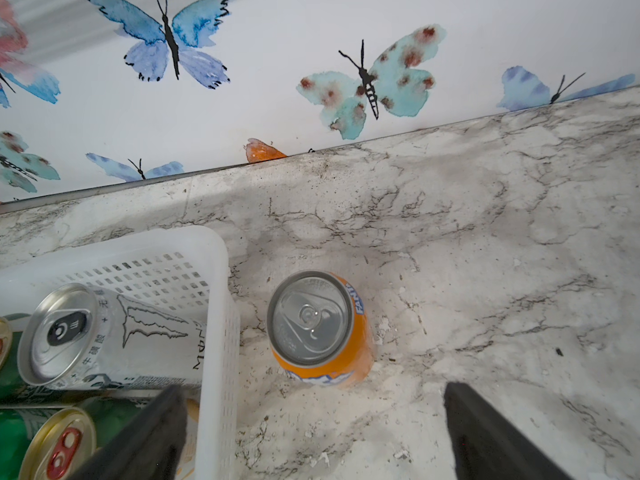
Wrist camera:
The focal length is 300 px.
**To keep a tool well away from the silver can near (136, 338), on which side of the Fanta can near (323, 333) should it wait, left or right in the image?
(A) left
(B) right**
B

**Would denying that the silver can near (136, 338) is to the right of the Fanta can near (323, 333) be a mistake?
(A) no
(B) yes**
A

